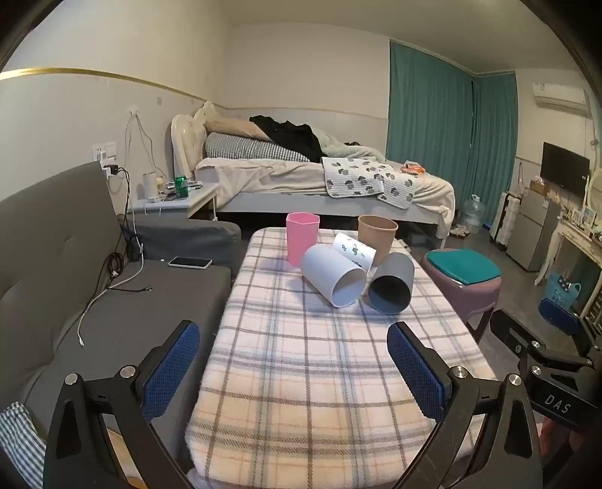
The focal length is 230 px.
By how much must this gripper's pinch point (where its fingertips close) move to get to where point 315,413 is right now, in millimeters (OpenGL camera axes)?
(25, -127, -70)

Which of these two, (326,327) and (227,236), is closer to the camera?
(326,327)

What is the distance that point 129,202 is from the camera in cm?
99.0

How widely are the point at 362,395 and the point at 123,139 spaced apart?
133.4cm

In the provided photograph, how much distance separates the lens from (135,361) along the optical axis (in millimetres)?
423

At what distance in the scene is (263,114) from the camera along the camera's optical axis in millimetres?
2519

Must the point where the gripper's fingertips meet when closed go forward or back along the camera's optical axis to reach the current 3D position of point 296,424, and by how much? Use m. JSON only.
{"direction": "forward", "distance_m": 0.058}

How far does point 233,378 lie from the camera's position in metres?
0.234

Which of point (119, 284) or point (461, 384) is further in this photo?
point (119, 284)

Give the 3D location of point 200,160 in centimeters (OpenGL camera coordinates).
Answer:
(-68.3, 72.5, -153.2)

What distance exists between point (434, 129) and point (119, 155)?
365.7 centimetres

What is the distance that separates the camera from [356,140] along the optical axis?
2.686 metres

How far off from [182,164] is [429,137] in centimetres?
321.0

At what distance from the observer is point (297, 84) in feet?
7.644

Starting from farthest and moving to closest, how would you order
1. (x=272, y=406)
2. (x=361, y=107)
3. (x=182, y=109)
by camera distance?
(x=361, y=107)
(x=182, y=109)
(x=272, y=406)

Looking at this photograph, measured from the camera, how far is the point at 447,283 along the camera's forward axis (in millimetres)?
530

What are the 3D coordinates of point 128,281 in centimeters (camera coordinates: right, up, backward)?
(-59.1, -8.8, -68.7)

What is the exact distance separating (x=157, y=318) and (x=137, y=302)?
11.4 centimetres

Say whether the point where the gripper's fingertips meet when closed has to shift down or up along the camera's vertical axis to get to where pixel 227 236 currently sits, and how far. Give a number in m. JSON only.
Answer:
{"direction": "up", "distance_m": 0.111}

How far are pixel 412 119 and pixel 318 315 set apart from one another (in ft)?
11.128

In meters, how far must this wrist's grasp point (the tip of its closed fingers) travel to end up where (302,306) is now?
0.232

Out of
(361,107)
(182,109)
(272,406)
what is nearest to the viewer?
(272,406)

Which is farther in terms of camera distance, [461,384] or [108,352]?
[108,352]

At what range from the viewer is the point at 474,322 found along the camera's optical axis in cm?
72.2

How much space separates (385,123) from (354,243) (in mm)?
3010

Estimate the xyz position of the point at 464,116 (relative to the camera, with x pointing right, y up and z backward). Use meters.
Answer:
(2.678, 2.196, -2.327)

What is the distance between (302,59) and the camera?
7.053 feet
